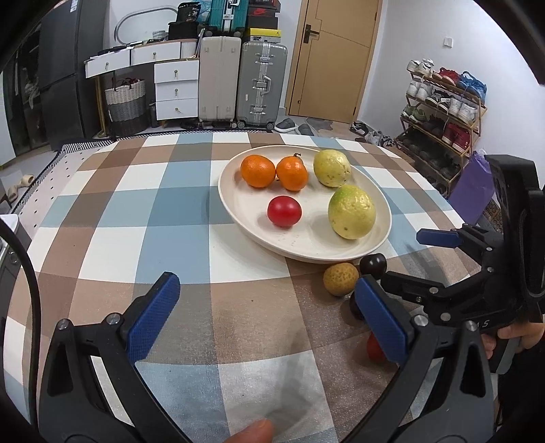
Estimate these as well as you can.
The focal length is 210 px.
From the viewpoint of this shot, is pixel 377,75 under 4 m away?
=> Yes.
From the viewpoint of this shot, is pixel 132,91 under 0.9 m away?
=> No.
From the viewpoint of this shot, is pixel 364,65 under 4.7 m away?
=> Yes.
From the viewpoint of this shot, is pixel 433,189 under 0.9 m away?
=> Yes.
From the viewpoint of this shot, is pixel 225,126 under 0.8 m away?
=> No.
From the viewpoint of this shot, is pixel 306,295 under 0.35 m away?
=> Yes.
